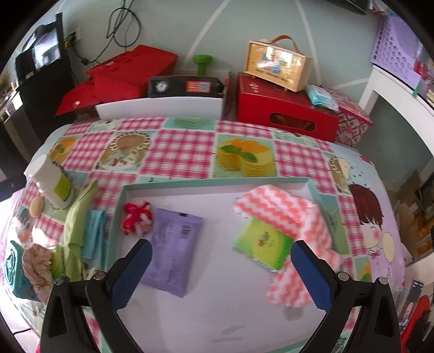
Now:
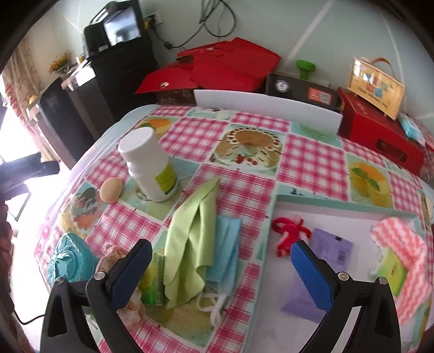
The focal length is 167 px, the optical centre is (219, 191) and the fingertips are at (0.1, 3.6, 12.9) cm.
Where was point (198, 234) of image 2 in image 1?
[72, 226]
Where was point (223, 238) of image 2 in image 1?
[91, 226]
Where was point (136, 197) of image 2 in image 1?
[51, 208]
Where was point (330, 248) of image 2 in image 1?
[174, 224]
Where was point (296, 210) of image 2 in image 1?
[147, 195]
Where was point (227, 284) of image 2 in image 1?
[95, 259]
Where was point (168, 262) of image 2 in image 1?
[65, 250]
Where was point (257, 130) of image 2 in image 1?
[134, 133]
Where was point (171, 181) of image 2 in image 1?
[66, 190]
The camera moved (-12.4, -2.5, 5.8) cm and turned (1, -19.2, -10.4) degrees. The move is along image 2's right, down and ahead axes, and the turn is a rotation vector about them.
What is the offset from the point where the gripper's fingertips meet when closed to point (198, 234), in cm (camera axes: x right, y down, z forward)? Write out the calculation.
In image 1: (72, 226)
Lens distortion: too large to triangulate
Depth by eye ≈ 17.5 cm
Right of the camera = (x - centre x) × depth / focal length = (198 - 219) × 17.5 / 167 = -2.2 cm
Down from the camera = (y - centre y) × depth / focal length = (234 - 191) × 17.5 / 167 = 4.5 cm
From the fingertips = (right, down, depth) - fingertips = (-2.2, 4.5, 17.5) - (0.1, 3.6, 12.9) = (-2.3, 0.9, 4.6) cm
Is that point where the fingertips would close? no
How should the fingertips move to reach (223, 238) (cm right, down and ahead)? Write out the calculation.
In image 1: (91, 226)
Lens distortion: too large to triangulate
Depth by eye ≈ 17.6 cm
Right of the camera = (x - centre x) × depth / focal length = (223 - 219) × 17.6 / 167 = 0.4 cm
Down from the camera = (y - centre y) × depth / focal length = (238 - 191) × 17.6 / 167 = 5.0 cm
From the fingertips = (right, down, depth) - fingertips = (0.4, 5.0, 17.6) - (0.1, 3.6, 12.9) = (0.3, 1.4, 4.7) cm
Is that point where the fingertips would close? no
